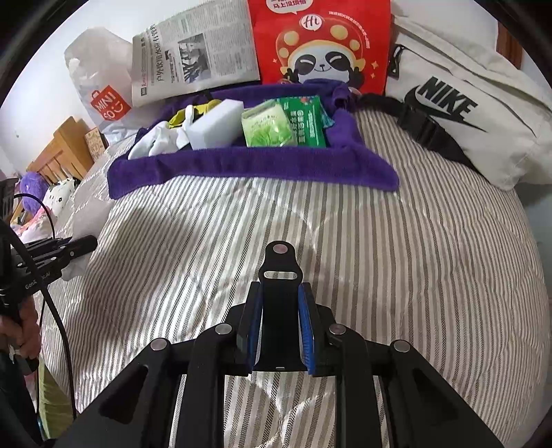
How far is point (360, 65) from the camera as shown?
0.817ft

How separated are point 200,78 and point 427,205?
43.5 cm

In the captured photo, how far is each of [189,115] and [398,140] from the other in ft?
1.04

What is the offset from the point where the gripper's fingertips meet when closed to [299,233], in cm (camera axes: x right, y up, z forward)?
(1.6, 3.7, 5.5)

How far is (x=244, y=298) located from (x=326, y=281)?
0.07 meters

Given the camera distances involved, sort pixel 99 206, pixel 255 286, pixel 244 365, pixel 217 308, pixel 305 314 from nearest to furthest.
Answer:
1. pixel 244 365
2. pixel 305 314
3. pixel 255 286
4. pixel 217 308
5. pixel 99 206

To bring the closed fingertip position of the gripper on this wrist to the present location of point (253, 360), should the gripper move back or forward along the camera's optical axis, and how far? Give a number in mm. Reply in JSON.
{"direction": "back", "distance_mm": 57}

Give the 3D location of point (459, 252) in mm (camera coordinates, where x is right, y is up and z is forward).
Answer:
(174, -18, 151)

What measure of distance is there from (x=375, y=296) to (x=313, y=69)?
0.35 meters

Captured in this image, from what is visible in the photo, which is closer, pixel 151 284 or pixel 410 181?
pixel 151 284

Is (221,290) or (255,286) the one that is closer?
(255,286)

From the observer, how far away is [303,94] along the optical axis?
11.89 inches

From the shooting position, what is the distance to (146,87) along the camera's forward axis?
0.931ft

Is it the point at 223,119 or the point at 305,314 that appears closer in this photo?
the point at 305,314

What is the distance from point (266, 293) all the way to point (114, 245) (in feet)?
0.72

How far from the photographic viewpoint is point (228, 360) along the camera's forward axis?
2.61 inches

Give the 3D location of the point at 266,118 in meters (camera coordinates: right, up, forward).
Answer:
(-0.016, 0.133, 0.217)

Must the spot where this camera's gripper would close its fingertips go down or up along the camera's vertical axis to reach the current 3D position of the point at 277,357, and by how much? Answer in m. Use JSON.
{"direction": "down", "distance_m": 0.031}

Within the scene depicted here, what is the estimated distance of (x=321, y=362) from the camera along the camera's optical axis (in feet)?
0.22

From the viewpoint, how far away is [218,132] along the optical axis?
0.22 meters

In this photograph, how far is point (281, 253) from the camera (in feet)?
0.46

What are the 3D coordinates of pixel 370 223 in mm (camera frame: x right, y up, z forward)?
(81, 10, 179)

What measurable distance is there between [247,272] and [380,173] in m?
0.16

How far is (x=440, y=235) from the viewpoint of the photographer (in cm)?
16.3

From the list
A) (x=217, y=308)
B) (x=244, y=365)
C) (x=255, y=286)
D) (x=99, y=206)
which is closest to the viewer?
(x=244, y=365)

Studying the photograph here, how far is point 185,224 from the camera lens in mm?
206

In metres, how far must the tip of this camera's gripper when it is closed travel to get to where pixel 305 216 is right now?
0.09
